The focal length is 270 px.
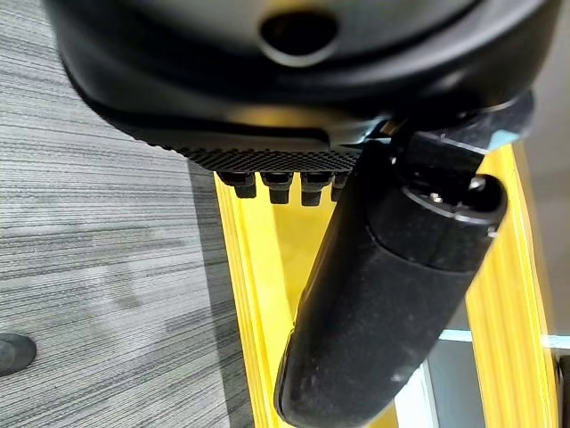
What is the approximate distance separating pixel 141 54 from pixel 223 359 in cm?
71.8

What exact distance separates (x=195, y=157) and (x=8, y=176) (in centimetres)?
58.0

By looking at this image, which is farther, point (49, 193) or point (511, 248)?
point (49, 193)

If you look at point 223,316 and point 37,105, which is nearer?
point 37,105

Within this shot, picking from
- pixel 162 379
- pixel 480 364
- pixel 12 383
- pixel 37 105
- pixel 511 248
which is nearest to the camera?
pixel 511 248

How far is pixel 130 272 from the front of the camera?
0.543 meters

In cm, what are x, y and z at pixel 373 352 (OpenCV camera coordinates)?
(1.9, 3.3, 7.0)

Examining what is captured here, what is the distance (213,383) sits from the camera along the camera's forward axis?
2.065 feet

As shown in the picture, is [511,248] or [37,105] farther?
[37,105]

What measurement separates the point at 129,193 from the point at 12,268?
21.8cm

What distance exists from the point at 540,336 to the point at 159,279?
61.1cm

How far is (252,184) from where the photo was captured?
0.494ft

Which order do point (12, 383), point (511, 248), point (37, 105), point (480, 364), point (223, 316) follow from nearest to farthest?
1. point (511, 248)
2. point (480, 364)
3. point (12, 383)
4. point (37, 105)
5. point (223, 316)

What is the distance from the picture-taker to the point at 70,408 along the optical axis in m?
0.456

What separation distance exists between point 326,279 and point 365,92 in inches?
1.64

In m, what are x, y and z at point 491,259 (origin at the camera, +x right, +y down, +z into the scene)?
(0.176, 0.031, 0.250)

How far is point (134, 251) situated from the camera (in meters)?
0.553

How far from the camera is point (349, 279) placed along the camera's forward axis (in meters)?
0.062

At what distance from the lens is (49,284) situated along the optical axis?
0.460 metres

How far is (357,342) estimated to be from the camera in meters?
0.069

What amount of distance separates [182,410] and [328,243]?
0.690 m

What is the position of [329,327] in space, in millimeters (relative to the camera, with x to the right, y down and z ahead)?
(8, 26, 68)

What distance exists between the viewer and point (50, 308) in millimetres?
457
